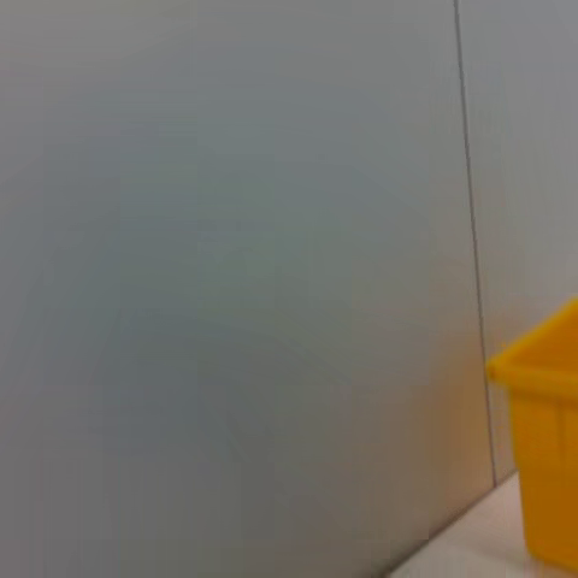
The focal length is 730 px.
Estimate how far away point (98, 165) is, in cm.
27.6
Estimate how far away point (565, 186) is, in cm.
48.1
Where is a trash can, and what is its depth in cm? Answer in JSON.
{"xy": [538, 370], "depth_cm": 34.7}
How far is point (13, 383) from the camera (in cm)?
26.3
